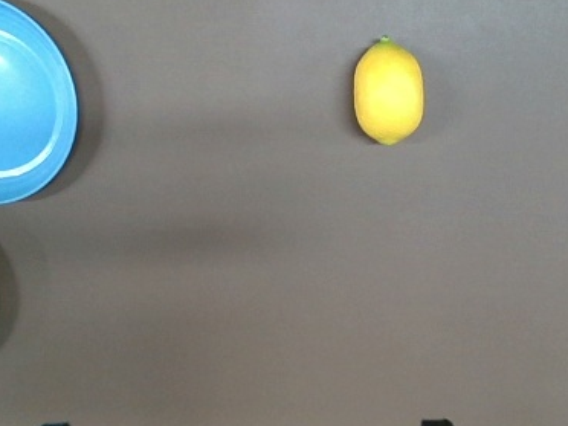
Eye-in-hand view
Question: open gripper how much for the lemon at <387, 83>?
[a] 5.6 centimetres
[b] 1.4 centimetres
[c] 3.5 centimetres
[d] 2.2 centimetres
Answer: a

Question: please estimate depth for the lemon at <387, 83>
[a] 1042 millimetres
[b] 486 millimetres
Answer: b

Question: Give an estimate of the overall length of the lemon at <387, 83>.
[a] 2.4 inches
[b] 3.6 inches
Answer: b

